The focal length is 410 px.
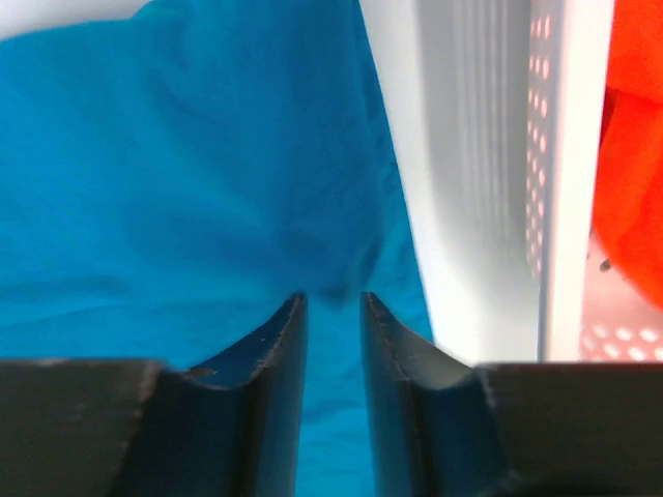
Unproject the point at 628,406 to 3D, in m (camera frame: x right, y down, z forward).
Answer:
(0.026, 0.013, 0.031)

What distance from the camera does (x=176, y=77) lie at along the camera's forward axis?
0.140 meters

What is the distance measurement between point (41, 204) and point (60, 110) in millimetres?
41

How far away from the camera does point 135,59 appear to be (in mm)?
137

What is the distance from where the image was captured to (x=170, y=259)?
17.5 centimetres

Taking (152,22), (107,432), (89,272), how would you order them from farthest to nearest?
(89,272)
(152,22)
(107,432)

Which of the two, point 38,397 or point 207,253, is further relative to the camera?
point 207,253

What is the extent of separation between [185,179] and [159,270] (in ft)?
0.147

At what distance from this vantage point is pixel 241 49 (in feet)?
0.443

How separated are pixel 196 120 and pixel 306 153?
1.74 inches

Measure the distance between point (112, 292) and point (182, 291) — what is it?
0.106 ft

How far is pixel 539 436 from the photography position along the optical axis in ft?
0.100

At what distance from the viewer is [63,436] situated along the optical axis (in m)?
0.031

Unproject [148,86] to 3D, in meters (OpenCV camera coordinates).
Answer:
(-0.064, -0.060, 0.142)

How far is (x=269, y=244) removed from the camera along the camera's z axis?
0.566 ft

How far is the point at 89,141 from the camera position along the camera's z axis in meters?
0.154

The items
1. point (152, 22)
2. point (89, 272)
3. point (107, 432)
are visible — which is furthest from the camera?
point (89, 272)

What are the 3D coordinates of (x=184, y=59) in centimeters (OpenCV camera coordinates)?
(-4.9, -6.8, 13.6)

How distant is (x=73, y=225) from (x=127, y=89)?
6.4 cm

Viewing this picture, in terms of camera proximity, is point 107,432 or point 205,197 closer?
point 107,432

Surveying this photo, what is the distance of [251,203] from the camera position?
16.4 cm

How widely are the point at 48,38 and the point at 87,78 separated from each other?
16mm

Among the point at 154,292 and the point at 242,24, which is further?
the point at 154,292
